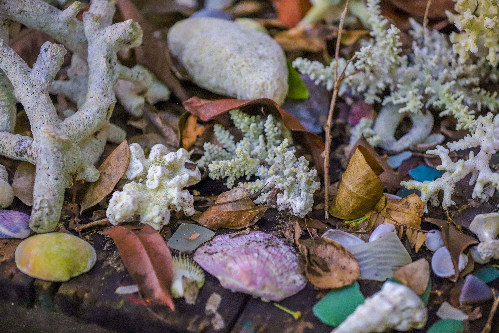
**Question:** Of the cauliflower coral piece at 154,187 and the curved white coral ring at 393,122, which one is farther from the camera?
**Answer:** The curved white coral ring.

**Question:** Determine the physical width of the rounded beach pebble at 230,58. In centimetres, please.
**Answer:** Around 5.0 centimetres.

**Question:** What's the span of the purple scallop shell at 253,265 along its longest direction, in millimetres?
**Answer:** Around 57 millimetres.

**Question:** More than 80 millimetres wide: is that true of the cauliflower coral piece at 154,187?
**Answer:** No.

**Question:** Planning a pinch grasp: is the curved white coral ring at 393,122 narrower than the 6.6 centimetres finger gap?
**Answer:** Yes.

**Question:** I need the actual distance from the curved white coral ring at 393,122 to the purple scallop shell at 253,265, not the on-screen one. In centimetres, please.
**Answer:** Around 16.2 centimetres.

